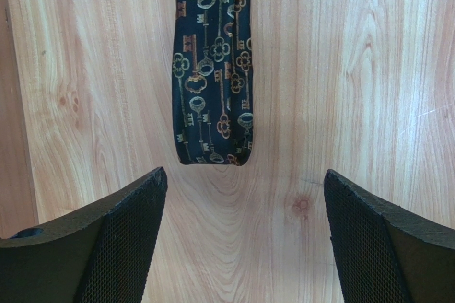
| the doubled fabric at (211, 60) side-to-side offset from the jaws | 18 mm to the left. |
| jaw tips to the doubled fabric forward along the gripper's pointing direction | 53 mm. |
